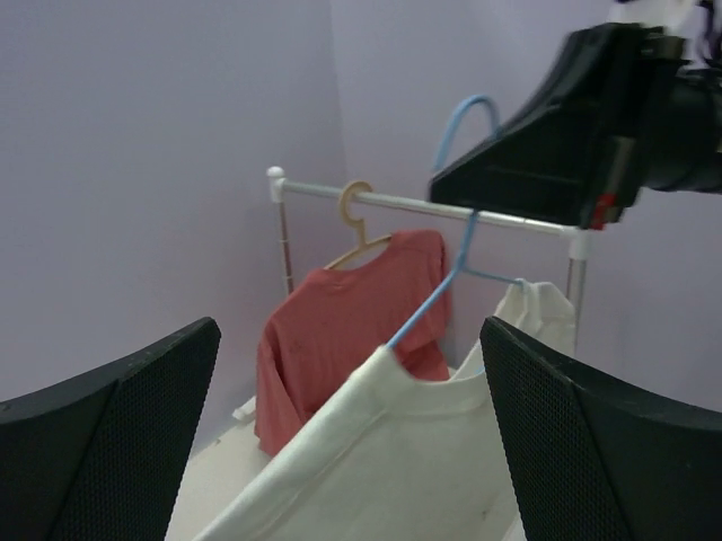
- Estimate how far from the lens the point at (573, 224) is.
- About 0.24 meters.
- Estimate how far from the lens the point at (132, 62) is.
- About 0.63 meters.
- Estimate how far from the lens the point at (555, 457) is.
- About 0.09 meters.
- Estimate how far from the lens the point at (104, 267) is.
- About 0.65 meters.
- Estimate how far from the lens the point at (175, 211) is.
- About 0.72 meters.
